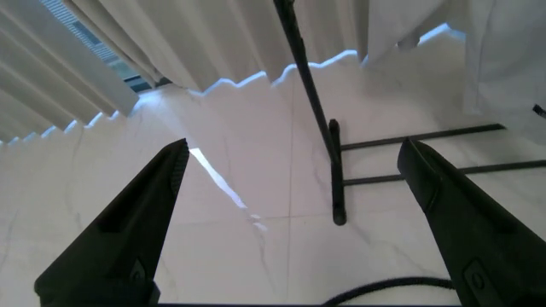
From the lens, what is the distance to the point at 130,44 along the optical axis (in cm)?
136.1

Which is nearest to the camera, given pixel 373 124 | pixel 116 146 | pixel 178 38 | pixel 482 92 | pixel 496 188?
pixel 482 92

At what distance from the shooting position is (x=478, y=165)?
2.681ft

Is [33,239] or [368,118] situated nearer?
[368,118]

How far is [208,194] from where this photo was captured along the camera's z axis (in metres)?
1.096

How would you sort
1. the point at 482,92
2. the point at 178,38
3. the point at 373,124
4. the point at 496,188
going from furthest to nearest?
the point at 178,38 > the point at 373,124 > the point at 496,188 > the point at 482,92

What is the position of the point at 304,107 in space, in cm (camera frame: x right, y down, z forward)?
(14.3, -19.9, 118.5)

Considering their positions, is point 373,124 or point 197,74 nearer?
point 373,124

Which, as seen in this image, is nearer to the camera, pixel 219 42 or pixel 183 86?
pixel 219 42

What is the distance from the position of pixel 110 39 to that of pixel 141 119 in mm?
424

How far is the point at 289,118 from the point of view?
1176mm

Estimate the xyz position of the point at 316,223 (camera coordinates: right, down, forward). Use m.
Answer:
(0.145, 0.221, 0.885)

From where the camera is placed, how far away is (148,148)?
1.380m

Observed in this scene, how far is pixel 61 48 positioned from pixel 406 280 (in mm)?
1717

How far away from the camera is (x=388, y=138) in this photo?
972 mm

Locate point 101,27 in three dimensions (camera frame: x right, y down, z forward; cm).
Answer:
(-78.5, -58.9, 127.4)

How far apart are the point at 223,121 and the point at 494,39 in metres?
1.016

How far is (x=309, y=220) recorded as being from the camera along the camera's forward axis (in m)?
0.901

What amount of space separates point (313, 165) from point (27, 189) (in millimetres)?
1596

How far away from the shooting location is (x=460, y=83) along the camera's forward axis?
3.251 ft

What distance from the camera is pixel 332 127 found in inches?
40.89

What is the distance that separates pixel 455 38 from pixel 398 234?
0.853 metres

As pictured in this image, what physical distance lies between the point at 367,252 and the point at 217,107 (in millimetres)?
950
